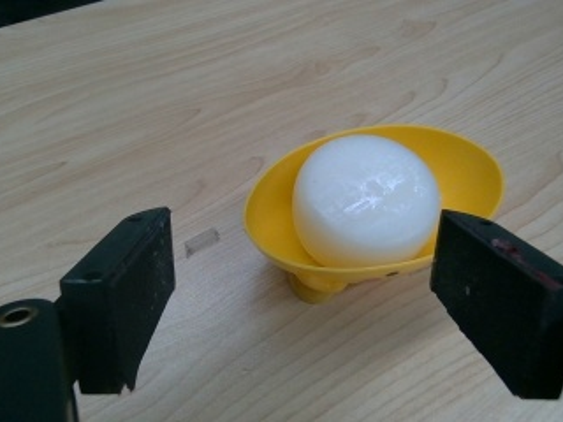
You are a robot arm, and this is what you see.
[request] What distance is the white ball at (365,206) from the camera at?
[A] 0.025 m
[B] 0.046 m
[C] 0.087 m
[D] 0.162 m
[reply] [D]
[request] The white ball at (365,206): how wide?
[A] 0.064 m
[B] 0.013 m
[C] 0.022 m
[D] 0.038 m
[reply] [A]
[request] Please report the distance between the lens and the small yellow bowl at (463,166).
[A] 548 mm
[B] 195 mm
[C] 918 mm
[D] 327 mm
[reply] [B]
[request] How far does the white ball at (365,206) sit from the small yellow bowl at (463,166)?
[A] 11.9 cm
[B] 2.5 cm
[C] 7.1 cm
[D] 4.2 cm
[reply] [C]
